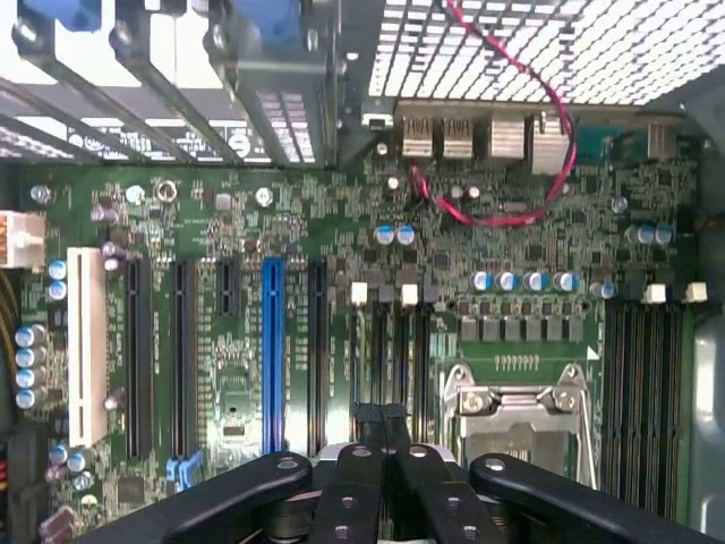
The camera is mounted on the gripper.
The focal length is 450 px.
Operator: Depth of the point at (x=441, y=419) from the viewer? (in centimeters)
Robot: roughly 21.3 cm
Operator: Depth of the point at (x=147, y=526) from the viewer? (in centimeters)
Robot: roughly 7.5 cm
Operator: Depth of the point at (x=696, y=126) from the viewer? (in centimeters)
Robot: roughly 20.0 cm
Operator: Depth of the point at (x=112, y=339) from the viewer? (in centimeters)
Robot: roughly 20.5 cm
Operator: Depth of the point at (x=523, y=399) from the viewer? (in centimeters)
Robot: roughly 21.2 cm
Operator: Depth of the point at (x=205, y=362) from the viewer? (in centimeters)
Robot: roughly 20.8 cm
